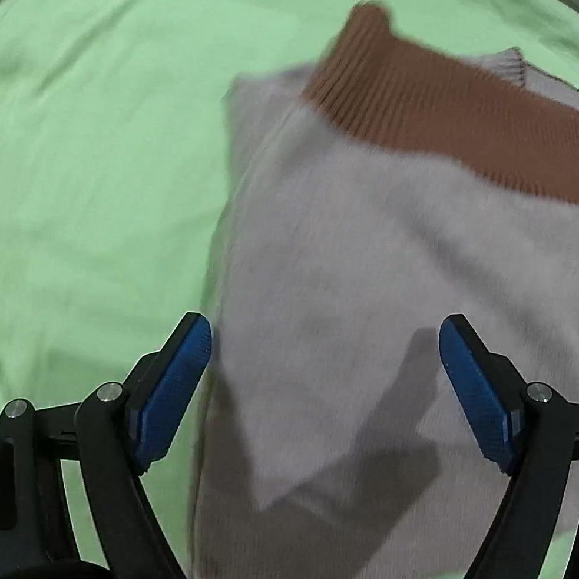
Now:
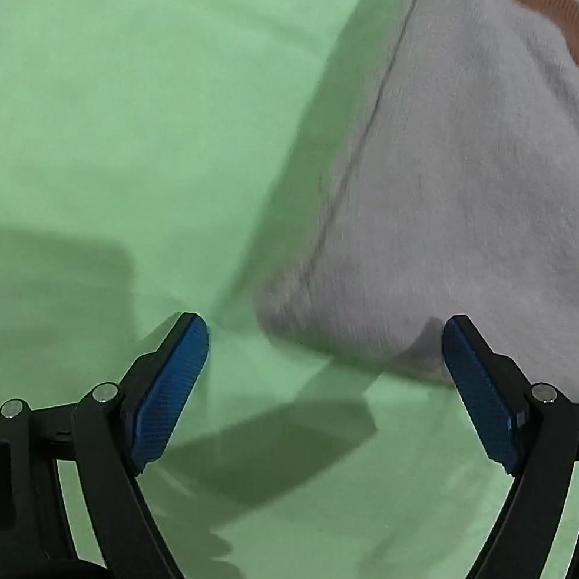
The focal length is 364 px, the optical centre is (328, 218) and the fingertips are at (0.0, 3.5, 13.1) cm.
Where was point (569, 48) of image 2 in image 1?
[477, 169]
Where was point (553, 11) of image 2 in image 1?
[457, 123]
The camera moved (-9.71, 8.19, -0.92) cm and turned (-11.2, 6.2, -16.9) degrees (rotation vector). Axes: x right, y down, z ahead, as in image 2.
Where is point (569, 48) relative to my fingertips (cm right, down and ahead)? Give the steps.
In image 1: (477, 169)
Lens distortion: too large to triangulate
Depth ~ 19.1 cm
Right of the camera ~ 16.8 cm
Down from the camera ~ -11.8 cm
From the fingertips = (right, down, depth) - fingertips = (16.8, -11.8, 19.1) - (0.0, 3.5, 13.1) = (16.8, -15.3, 6.0) cm
Would the fingertips close on that exact spot? no
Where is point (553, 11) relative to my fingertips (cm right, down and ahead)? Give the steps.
In image 1: (457, 123)
Lens distortion: too large to triangulate
Depth ~ 19.1 cm
Right of the camera ~ 16.1 cm
Down from the camera ~ -14.8 cm
From the fingertips = (right, down, depth) - fingertips = (16.1, -14.8, 19.1) - (0.0, 3.5, 13.1) = (16.1, -18.3, 6.0) cm
Would the fingertips close on that exact spot? no
